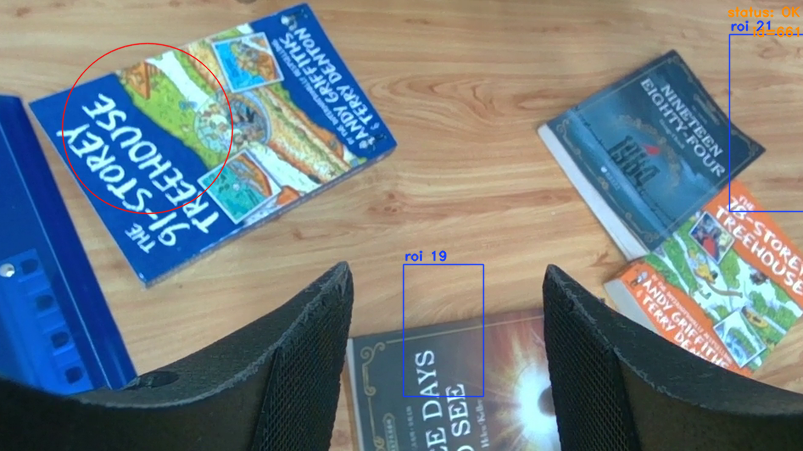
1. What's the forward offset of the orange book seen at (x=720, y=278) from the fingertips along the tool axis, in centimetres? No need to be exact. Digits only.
19
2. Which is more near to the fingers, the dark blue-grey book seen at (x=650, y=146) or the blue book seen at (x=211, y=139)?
blue book
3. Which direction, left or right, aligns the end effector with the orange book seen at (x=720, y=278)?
right
